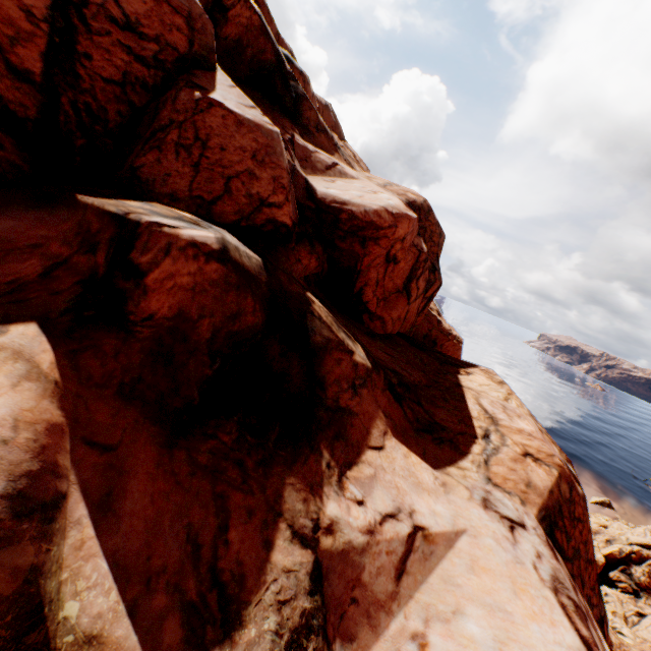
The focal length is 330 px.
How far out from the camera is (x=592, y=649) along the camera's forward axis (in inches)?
266

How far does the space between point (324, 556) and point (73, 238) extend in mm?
7935

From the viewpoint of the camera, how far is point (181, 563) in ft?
16.4

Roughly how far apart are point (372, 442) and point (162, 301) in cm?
657

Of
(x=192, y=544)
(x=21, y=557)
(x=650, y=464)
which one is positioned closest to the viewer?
(x=21, y=557)

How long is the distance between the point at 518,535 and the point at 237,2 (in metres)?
23.0

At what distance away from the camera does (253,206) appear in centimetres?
1034

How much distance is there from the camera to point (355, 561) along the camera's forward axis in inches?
261

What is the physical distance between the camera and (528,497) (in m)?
9.71

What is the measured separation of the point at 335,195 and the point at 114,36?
26.7 ft

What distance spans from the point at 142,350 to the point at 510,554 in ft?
32.1

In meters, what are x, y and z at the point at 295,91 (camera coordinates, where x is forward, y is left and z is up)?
(17.70, 1.63, 12.75)

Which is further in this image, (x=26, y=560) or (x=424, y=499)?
(x=424, y=499)

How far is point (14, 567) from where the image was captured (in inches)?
131

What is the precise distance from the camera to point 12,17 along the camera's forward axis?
26.6 feet

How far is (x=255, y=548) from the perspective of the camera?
5.77 m

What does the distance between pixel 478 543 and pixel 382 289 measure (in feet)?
34.0

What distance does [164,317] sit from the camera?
6.93 meters

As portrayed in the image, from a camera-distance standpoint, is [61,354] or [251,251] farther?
[251,251]

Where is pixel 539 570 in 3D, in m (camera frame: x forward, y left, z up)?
(7.86, -5.17, -5.91)

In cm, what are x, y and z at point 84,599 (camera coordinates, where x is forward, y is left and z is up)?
(397, 293, -334)

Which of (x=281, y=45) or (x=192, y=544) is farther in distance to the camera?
(x=281, y=45)

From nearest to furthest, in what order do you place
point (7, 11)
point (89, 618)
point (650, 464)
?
point (89, 618), point (7, 11), point (650, 464)
